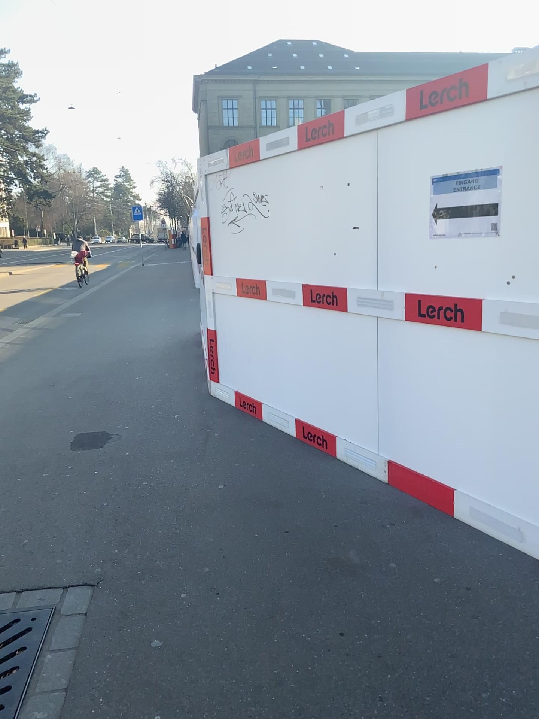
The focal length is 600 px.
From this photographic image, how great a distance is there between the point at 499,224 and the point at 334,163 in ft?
4.21

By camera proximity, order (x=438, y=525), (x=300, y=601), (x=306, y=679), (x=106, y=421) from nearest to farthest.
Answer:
(x=306, y=679) < (x=300, y=601) < (x=438, y=525) < (x=106, y=421)

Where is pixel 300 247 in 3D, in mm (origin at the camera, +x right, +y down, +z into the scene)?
(216, -703, 4008)

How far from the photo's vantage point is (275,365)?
4.57 m

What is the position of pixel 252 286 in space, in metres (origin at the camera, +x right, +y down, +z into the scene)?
(-0.12, -0.51, 4.66)

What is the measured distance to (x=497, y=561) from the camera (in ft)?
8.61

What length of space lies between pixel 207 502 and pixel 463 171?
7.07ft

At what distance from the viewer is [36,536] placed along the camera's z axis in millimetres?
3057

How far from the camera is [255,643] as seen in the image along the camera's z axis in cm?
218

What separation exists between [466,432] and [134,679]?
1846mm

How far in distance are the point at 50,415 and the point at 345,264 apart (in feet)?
9.32

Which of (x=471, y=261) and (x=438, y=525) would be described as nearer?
(x=471, y=261)

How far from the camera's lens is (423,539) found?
9.28 ft

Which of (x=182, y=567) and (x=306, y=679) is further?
(x=182, y=567)

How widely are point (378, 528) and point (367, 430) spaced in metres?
0.80

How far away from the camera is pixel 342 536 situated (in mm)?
2898

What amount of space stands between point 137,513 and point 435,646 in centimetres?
172

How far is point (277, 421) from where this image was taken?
4617mm

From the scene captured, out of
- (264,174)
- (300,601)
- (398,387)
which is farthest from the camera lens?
(264,174)

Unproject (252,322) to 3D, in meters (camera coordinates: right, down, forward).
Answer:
(-0.13, -0.23, 4.81)

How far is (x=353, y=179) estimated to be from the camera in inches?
135

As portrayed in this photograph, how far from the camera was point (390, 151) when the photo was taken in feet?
10.3

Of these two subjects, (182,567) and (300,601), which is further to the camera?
(182,567)
